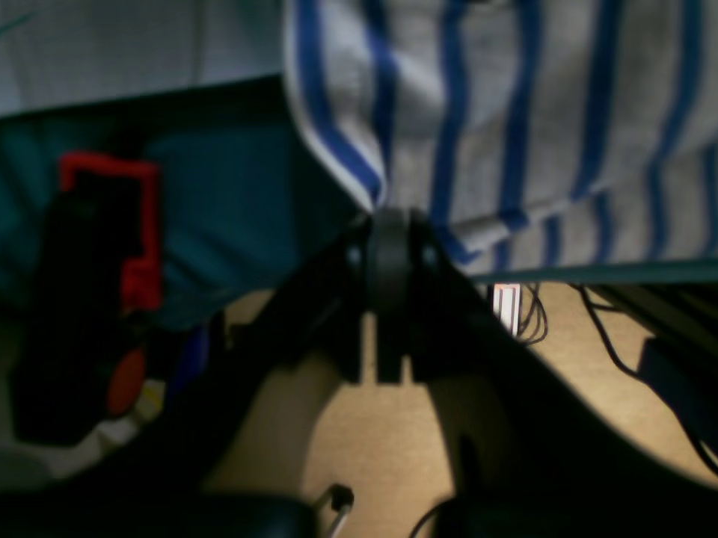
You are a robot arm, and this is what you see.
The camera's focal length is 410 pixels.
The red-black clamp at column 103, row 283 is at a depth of 139 millimetres.
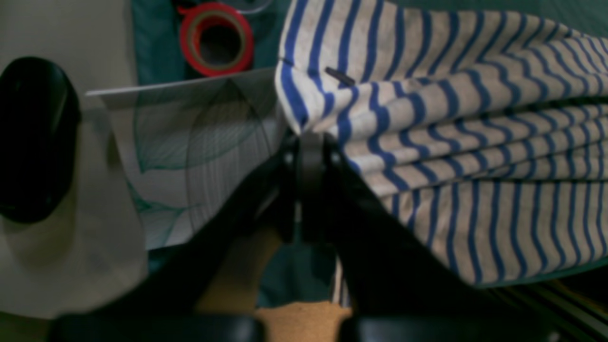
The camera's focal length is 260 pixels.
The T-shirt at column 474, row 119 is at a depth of 203 millimetres.
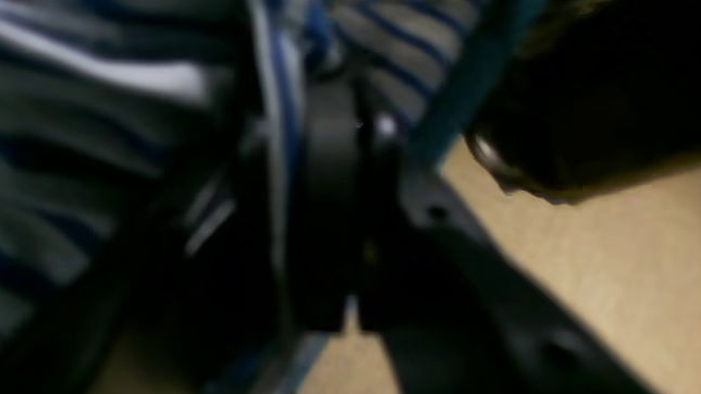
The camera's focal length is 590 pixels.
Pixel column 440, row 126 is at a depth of 261 millimetres.
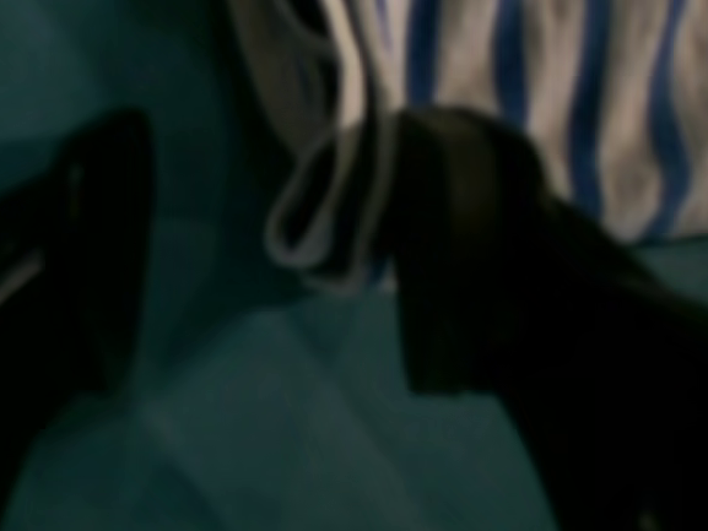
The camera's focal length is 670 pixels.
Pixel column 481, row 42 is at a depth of 127 millimetres.
